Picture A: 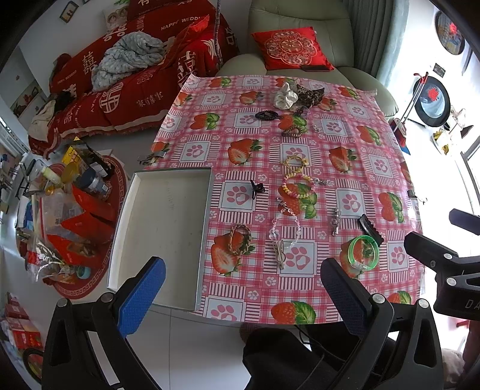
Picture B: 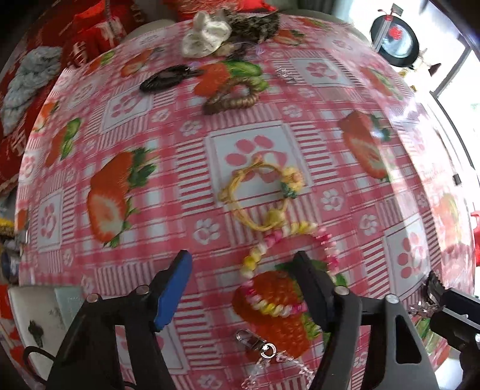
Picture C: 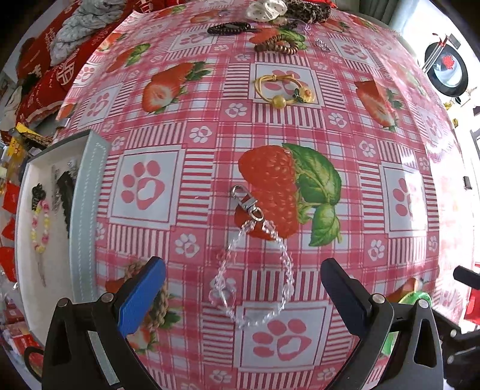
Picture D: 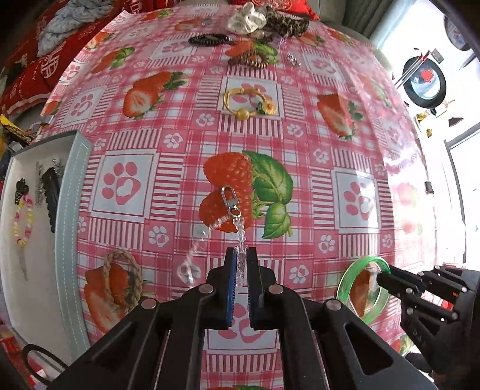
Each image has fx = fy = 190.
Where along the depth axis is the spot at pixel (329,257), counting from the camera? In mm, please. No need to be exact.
162 mm.
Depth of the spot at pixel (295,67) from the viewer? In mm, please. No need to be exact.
220 mm.
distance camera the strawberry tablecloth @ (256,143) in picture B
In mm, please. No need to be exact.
147 mm.
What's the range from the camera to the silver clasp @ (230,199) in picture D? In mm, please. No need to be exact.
163 mm.
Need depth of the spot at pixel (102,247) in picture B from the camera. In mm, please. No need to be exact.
123 mm.
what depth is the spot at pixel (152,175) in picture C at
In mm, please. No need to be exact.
146 mm.
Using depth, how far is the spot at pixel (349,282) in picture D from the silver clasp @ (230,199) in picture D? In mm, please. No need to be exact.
135 mm.
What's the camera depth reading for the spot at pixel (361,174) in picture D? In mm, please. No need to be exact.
188 mm.
